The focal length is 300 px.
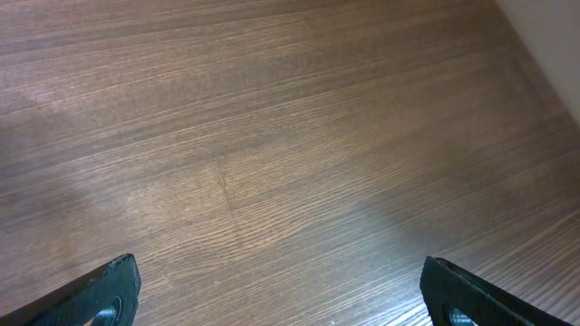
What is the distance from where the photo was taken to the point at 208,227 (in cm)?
29.2

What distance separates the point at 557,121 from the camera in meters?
0.41

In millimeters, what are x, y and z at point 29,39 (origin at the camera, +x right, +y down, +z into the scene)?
(-276, -131, 312)

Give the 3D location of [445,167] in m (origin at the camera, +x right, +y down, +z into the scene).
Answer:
(0.195, 0.007, 0.361)

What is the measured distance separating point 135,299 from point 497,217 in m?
0.40

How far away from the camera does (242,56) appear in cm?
35.2

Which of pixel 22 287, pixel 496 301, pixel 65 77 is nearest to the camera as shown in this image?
pixel 496 301

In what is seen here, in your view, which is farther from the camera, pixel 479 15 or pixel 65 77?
pixel 479 15

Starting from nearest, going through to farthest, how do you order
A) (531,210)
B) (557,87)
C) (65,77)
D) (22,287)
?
1. (22,287)
2. (65,77)
3. (531,210)
4. (557,87)

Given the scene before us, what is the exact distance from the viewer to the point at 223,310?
0.27m

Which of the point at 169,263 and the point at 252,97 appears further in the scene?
the point at 252,97

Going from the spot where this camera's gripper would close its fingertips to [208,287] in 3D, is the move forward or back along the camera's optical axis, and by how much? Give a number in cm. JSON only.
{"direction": "forward", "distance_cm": 18.3}

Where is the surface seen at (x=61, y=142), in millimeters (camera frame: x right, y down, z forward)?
(-224, -19, 289)

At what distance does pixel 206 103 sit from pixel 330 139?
146 millimetres

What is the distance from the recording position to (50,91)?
0.30 m

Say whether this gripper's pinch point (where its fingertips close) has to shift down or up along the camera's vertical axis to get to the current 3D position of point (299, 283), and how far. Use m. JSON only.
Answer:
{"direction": "down", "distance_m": 0.087}

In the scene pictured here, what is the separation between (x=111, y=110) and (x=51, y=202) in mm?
104

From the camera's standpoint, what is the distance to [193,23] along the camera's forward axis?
0.35m

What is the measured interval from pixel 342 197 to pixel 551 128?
33.4 centimetres

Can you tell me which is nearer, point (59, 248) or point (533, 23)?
point (59, 248)

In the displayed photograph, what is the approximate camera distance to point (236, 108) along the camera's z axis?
33.3cm

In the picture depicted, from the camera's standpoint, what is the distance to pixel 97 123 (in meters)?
0.30

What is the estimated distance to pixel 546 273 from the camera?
347mm

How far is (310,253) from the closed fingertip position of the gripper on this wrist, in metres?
0.22

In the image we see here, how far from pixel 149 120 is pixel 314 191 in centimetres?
19.1

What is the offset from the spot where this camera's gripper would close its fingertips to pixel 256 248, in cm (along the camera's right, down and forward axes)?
(-3.0, 5.2, 20.0)

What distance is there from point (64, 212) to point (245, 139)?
18.4cm
